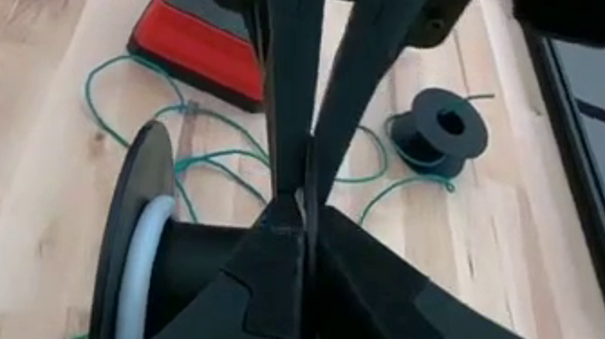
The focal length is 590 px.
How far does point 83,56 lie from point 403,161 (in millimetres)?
258

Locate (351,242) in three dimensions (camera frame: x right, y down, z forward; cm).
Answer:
(0.7, 1.1, 8.8)

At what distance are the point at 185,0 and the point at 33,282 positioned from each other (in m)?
0.205

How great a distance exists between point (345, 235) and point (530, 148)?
0.512m

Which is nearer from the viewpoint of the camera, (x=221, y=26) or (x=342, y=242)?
(x=342, y=242)

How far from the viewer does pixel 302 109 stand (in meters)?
0.127

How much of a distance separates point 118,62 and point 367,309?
0.372 meters

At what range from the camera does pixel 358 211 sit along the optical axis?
0.429 metres

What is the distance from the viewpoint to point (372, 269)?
79mm

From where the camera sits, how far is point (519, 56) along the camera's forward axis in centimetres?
64.1

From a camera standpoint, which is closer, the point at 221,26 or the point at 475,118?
the point at 221,26

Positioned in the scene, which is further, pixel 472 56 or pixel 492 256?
pixel 472 56

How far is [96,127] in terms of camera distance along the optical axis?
1.208ft

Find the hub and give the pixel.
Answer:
[210,271]

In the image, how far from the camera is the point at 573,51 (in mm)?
2356

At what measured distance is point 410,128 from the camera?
0.472 metres

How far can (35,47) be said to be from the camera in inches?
14.88

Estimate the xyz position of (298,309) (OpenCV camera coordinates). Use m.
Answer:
(-0.001, 0.016, 0.069)
